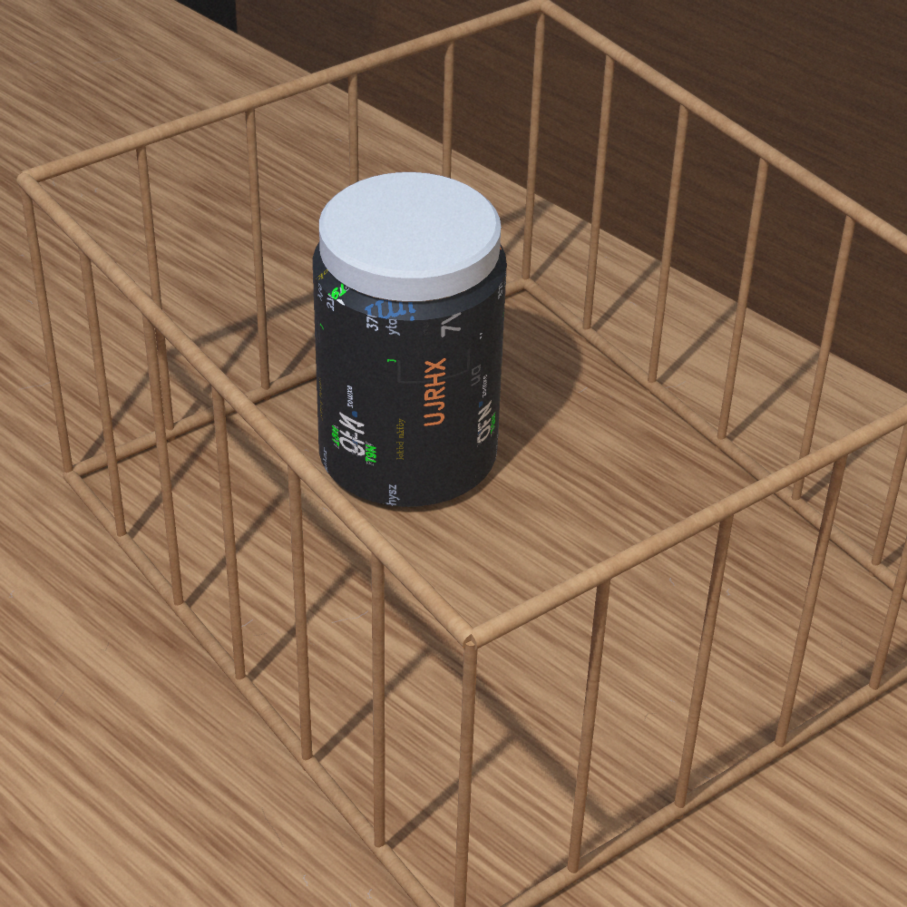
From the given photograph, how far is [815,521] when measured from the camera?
0.793 meters

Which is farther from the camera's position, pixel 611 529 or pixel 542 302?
pixel 542 302

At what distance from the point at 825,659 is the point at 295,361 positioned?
28.6 cm

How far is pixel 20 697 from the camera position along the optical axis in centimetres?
71.8

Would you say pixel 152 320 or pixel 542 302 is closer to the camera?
pixel 152 320

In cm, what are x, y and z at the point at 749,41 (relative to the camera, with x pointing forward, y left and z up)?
(291.5, -46.1, 64.1)

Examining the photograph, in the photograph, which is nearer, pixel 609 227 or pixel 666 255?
pixel 666 255

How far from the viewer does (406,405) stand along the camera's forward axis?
756 millimetres

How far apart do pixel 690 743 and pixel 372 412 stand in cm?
19.8

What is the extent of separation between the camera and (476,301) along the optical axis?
736 mm

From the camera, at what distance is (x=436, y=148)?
3.323 feet

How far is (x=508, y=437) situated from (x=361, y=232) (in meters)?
0.142

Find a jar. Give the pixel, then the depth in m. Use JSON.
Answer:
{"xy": [408, 337], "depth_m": 0.733}

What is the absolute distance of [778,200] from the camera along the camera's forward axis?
8.487 ft

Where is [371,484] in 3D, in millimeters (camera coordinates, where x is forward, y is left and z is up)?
(789, 35, -13)

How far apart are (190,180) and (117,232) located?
0.058 metres

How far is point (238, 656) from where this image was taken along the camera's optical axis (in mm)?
709

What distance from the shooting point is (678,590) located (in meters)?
0.768
